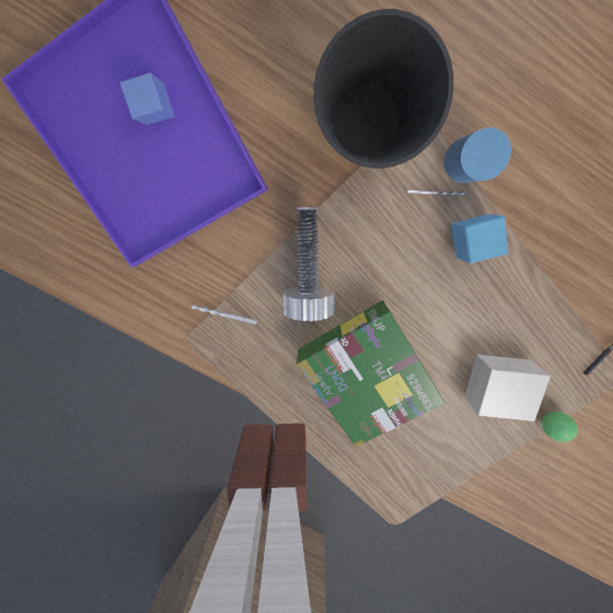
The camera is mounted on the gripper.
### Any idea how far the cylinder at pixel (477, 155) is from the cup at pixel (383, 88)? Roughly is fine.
9 cm

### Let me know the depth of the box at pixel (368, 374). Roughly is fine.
32 cm

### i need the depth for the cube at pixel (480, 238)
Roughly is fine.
28 cm

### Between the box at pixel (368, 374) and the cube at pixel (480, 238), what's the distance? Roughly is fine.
16 cm

